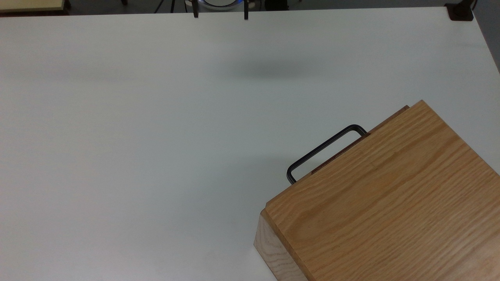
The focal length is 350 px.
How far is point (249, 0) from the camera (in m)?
0.61
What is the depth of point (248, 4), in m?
0.61
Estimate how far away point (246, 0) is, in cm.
60.7
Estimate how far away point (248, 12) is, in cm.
63.7
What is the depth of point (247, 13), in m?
0.63
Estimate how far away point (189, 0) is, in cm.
61.6
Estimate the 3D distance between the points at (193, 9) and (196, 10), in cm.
0.9
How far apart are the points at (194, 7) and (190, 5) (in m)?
0.008
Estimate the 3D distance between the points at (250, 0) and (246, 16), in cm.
3.7
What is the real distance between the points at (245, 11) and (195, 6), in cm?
9.2
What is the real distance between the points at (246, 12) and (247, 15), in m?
0.006
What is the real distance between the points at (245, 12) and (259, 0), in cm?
3.7
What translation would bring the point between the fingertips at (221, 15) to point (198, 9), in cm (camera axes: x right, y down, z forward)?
-4.3, -0.8, -0.8
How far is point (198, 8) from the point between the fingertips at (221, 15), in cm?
4.4
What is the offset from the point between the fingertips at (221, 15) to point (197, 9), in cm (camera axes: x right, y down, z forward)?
-4.4, -0.5, -1.3
